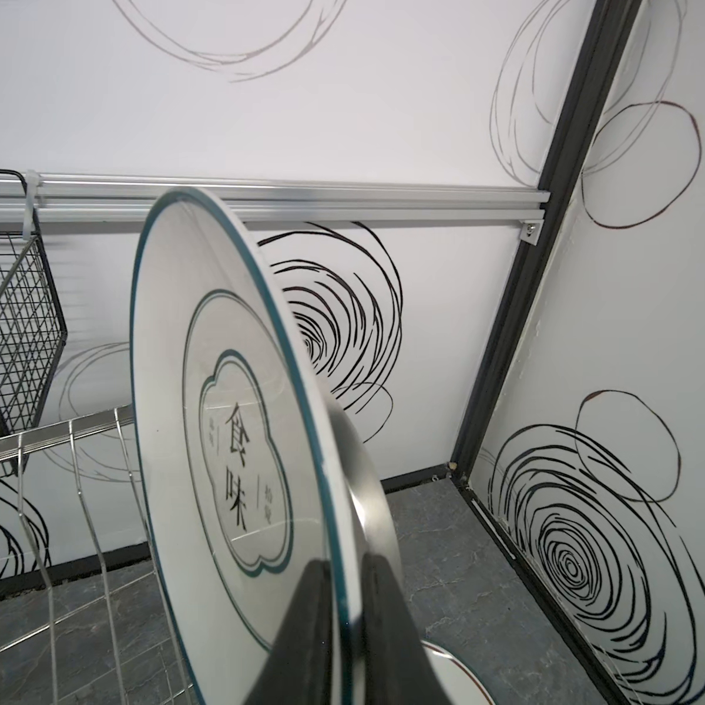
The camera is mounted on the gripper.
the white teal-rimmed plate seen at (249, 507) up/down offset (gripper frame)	down: 0.037 metres
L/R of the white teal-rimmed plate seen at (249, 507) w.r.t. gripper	left
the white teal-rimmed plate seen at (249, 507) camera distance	0.158 metres
